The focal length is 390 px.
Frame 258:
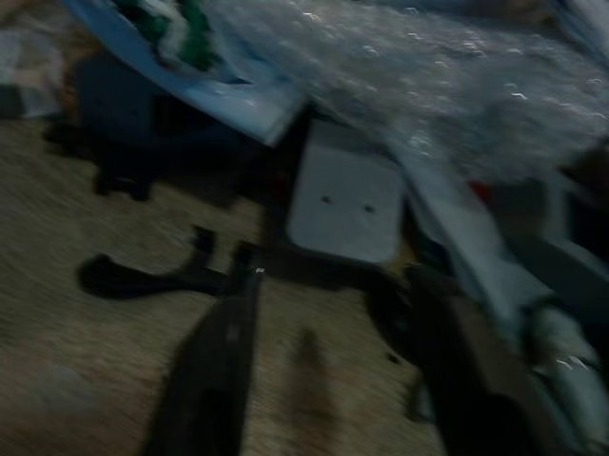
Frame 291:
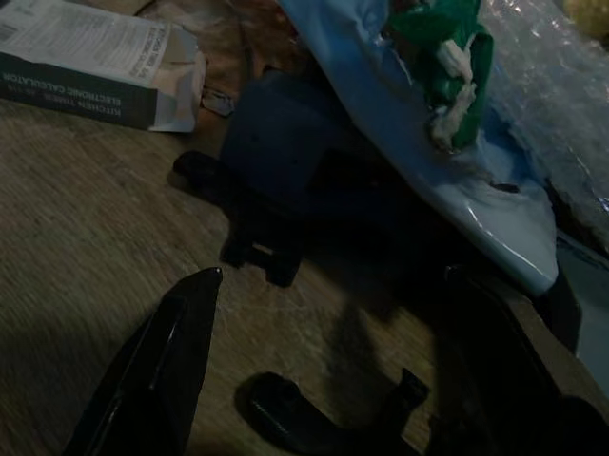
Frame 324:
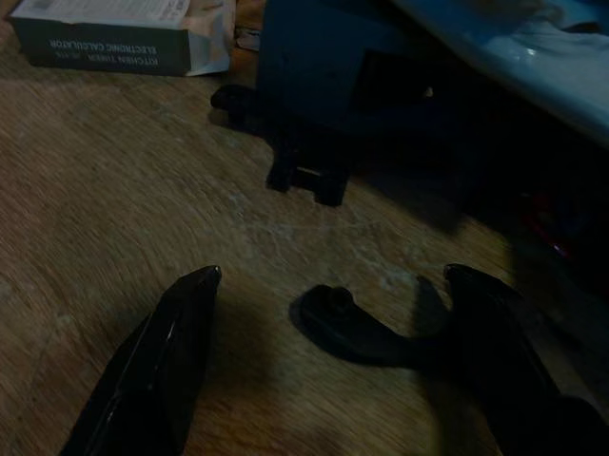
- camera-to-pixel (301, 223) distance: 0.131 metres
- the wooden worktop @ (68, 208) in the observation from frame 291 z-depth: 0.147 metres
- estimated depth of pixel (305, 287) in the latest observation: 0.116 metres
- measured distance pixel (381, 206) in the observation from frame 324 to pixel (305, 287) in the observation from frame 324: 0.044 metres
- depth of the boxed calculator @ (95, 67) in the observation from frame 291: 0.175 metres
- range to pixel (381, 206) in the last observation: 0.140 metres
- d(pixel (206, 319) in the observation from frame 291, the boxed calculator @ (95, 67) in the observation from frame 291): 0.143 metres
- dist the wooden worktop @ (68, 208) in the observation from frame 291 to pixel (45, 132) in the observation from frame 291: 0.047 metres
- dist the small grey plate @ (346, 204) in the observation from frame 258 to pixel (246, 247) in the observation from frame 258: 0.063 metres
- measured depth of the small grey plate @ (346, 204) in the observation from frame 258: 0.178 metres
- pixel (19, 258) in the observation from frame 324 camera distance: 0.112 metres
